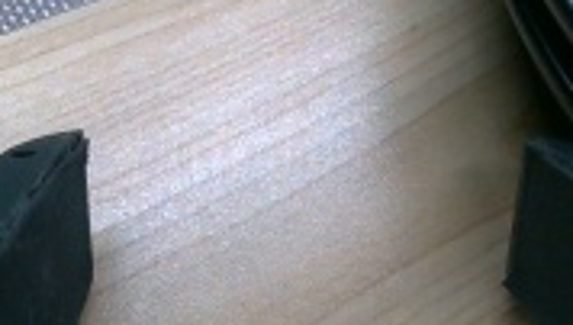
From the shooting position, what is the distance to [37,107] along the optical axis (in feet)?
0.380

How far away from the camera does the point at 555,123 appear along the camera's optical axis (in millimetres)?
131

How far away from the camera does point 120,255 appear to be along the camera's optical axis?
4.17 inches

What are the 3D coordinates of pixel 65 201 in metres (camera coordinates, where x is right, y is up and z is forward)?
(-0.026, -0.005, 0.082)

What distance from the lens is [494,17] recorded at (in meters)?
0.142

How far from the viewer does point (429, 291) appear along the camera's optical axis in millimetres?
111

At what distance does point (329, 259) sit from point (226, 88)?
0.117 feet

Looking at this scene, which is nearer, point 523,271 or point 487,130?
point 523,271

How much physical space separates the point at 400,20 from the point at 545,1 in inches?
1.68

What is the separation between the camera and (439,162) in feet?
0.405

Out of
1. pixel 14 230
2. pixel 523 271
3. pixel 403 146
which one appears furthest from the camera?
pixel 403 146

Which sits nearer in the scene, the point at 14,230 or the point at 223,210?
the point at 14,230

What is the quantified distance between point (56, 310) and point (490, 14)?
104 millimetres

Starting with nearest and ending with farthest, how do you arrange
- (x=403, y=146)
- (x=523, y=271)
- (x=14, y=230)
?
(x=14, y=230), (x=523, y=271), (x=403, y=146)

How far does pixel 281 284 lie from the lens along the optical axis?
108mm

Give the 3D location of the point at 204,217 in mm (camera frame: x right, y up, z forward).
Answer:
(-13, -9, 111)

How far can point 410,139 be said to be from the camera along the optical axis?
0.125 meters

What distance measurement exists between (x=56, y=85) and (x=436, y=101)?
0.068 meters

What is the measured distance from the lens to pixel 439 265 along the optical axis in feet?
0.373

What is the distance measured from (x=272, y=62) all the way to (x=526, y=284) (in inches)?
2.25

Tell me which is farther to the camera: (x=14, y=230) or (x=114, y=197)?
(x=114, y=197)

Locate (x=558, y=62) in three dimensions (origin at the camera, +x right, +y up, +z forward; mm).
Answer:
(38, 14, 101)
